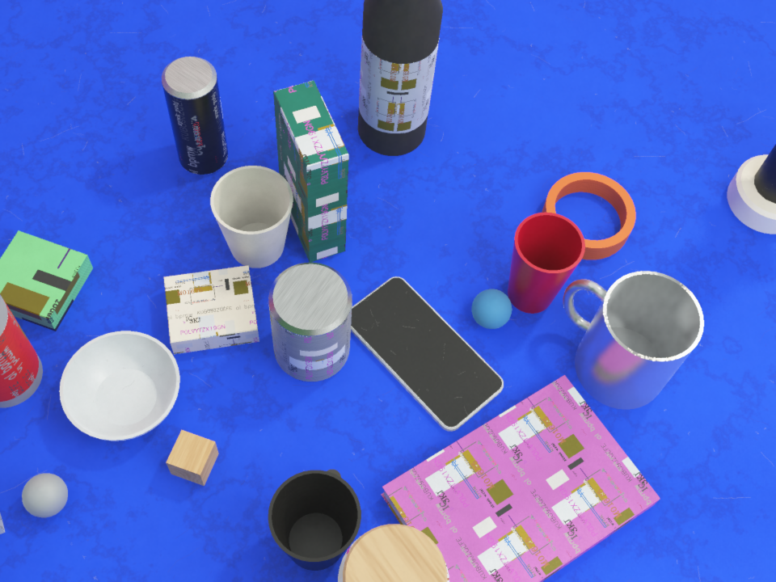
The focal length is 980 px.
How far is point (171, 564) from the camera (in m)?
0.861
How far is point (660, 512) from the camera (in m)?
0.908
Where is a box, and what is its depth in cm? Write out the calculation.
Position in the image: (41, 279)
Edge pixels: (25, 320), (53, 243)
Size in the image = sqrt((53 - 25)^2 + (320 - 243)^2) = 82 px
Actual size ≈ 8.1 cm
Distance = focal length * actual size / size in the image = 980 * 8.1 / 82 = 96.8 cm
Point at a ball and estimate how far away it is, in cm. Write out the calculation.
Position in the image: (491, 309)
Edge pixels: (471, 309), (511, 309)
Size in the image = 511 - 471 = 40 px
Actual size ≈ 3.9 cm
Distance = focal length * actual size / size in the image = 980 * 3.9 / 40 = 95.5 cm
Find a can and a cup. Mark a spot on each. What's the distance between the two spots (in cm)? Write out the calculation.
Can: pixel (196, 114), depth ≈ 96.2 cm
Cup: pixel (253, 210), depth ≈ 101.1 cm
Gap across the image ≈ 10.3 cm
Depth gap = 101.1 - 96.2 = 4.9 cm
Distance = sqrt(gap across the image^2 + depth gap^2) = sqrt(10.3^2 + 4.9^2) = 11.4 cm
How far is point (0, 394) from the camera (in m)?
0.893
